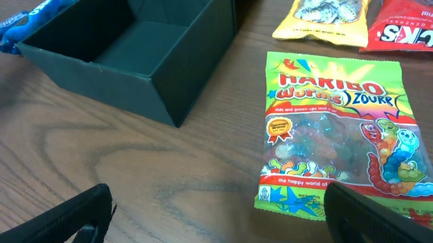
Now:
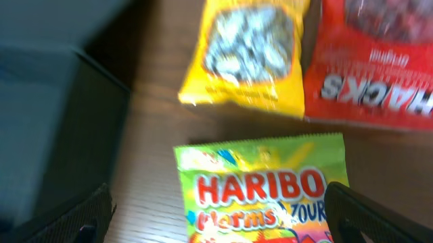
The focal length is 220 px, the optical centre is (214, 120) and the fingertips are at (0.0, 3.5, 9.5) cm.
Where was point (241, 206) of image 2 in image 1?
[314, 87]
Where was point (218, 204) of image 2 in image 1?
[295, 84]
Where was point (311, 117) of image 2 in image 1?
[373, 49]
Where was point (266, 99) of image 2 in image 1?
[338, 36]
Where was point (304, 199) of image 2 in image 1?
[365, 93]
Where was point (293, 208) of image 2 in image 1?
[357, 95]
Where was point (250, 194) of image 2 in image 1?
[321, 83]
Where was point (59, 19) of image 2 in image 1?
out of view
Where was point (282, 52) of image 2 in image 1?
[352, 9]
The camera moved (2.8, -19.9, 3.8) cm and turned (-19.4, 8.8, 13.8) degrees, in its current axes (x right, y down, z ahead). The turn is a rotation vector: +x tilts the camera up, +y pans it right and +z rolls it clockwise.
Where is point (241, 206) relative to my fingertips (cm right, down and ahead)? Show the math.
Same point in image 1: (314, 87)
Lens distortion: small
With the camera's turn undone = (314, 87) rotated by (19.4, -8.8, -13.8) degrees = (265, -14)
Parallax in y = -14 − 206 = -220 px
Pixels from centre = -14 − 120 = -134 px
Depth = (focal length × move down − pixels from centre × move ahead) ÷ parallax = (220 × (-19.9) − (-134) × 3.8) ÷ (-220) = (-4378 − (-509.2)) ÷ (-220) = -3868.8 ÷ (-220) = 17.6 cm
Right of the camera = (x − centre x) × depth ÷ focal length = (241 − 214) × 17.6 ÷ 220 = 2.2 cm
Down from the camera = (y − centre y) × depth ÷ focal length = (206 − 120) × 17.6 ÷ 220 = 6.9 cm
Offset = (right, down, depth) − fingertips = (2.2, 6.9, 17.6) − (0.0, 3.5, 9.5) = (2.2, 3.4, 8.1) cm
Between the fingers? no
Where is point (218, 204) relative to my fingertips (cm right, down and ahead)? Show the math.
Same point in image 1: (295, 84)
Lens distortion: small
With the camera's turn undone = (295, 84) rotated by (19.4, -8.8, -13.8) degrees = (245, -13)
Parallax in y = -13 − 204 = -217 px
Pixels from centre = -13 − 120 = -133 px
Depth = (focal length × move down − pixels from centre × move ahead) ÷ parallax = (220 × (-19.9) − (-133) × 3.8) ÷ (-217) = (-4378 − (-505.4)) ÷ (-217) = -3872.6 ÷ (-217) = 17.8 cm
Right of the camera = (x − centre x) × depth ÷ focal length = (218 − 214) × 17.8 ÷ 220 = 0.3 cm
Down from the camera = (y − centre y) × depth ÷ focal length = (204 − 120) × 17.8 ÷ 220 = 6.8 cm
Offset = (right, down, depth) − fingertips = (0.3, 6.8, 17.8) − (0.0, 3.5, 9.5) = (0.3, 3.3, 8.3) cm
Between the fingers? no
